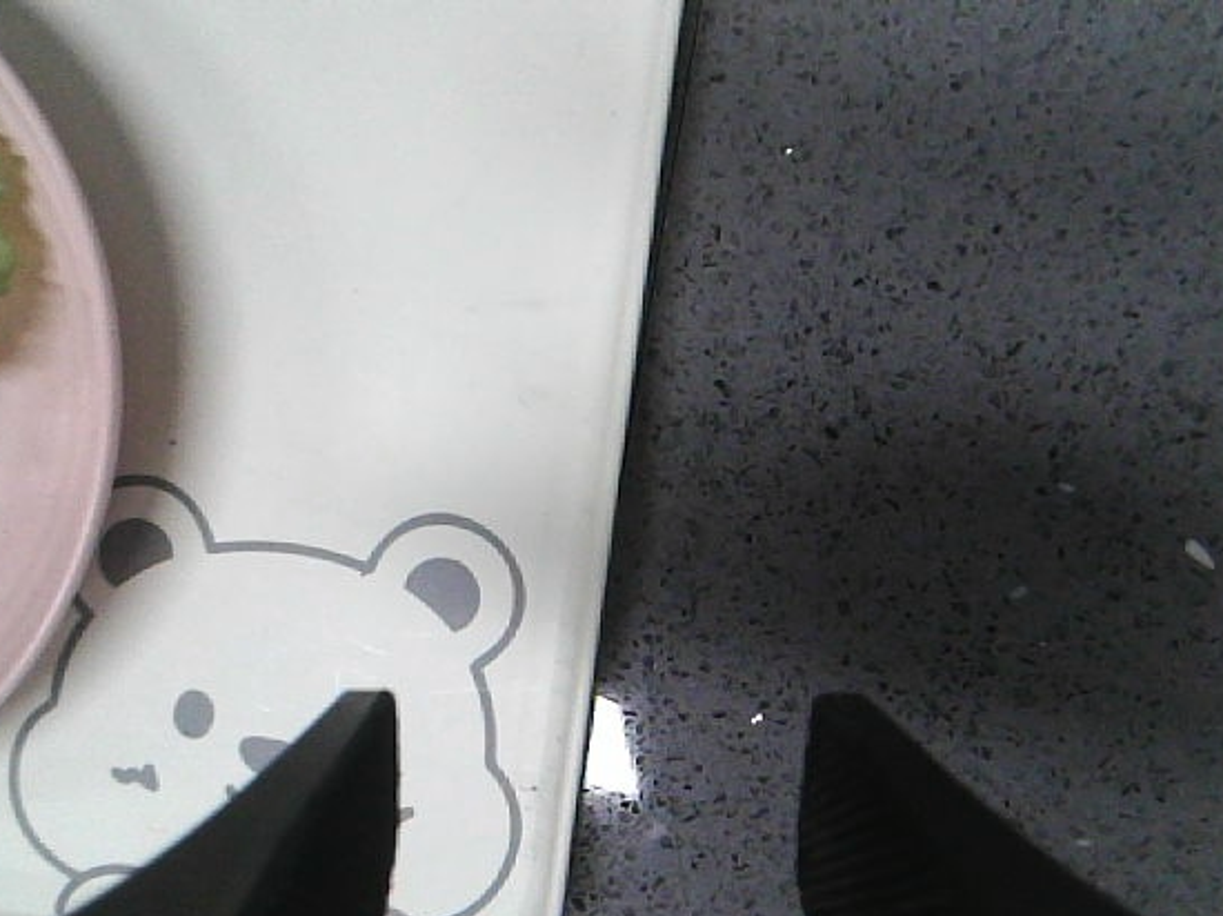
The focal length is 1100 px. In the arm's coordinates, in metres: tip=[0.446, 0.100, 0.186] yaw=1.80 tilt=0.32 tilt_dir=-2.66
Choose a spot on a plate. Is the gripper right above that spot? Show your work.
Plate: pixel (1, 494)
Going straight down, the gripper lands at: (641, 608)
Offset right in the picture ~ -0.141 m
Offset up in the picture ~ 0.021 m
Picture right, in the arm's axes = (cos(yaw), sin(yaw)) = (cos(1.80), sin(1.80)) = (-0.227, 0.974)
Picture up, in the arm's axes = (-sin(yaw), cos(yaw)) = (-0.974, -0.227)
Move = offset right * picture right + offset up * picture up = -0.141 * (-0.227, 0.974) + 0.021 * (-0.974, -0.227) = (0.012, -0.142) m
Target = tip + move = (0.446, 0.100) + (0.012, -0.142) = (0.458, -0.042) m
Distance to move = sqrt(0.012**2 + (-0.142)**2) = 0.143 m
Lined up (within 0.02 m)? 0.143 >= 0.02, so no
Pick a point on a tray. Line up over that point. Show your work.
Tray: pixel (372, 212)
Going straight down, the gripper lands at: (641, 608)
Offset right in the picture ~ -0.060 m
Offset up in the picture ~ 0.084 m
Picture right, in the arm's axes = (cos(yaw), sin(yaw)) = (cos(1.80), sin(1.80)) = (-0.227, 0.974)
Picture up, in the arm's axes = (-sin(yaw), cos(yaw)) = (-0.974, -0.227)
Move = offset right * picture right + offset up * picture up = -0.060 * (-0.227, 0.974) + 0.084 * (-0.974, -0.227) = (-0.068, -0.078) m
Target = tip + move = (0.446, 0.100) + (-0.068, -0.078) = (0.378, 0.022) m
Distance to move = sqrt((-0.068)**2 + (-0.078)**2) = 0.103 m
Already lined up (within 0.02 m)? 0.103 >= 0.02, so no
